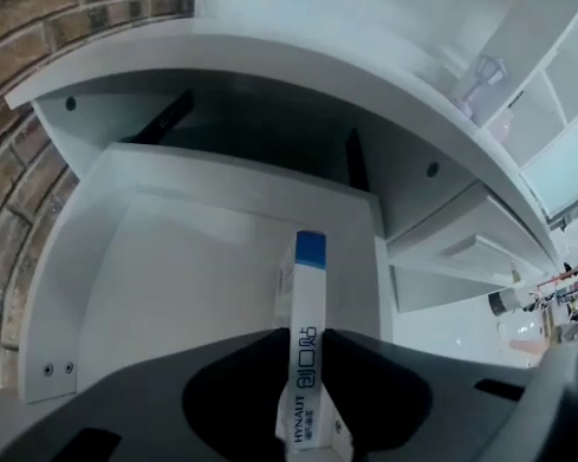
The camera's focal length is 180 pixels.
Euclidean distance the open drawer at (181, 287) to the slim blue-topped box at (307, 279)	6.2 inches
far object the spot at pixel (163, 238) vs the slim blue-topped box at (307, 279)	the spot at pixel (163, 238)
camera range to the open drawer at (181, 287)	7.0 inches
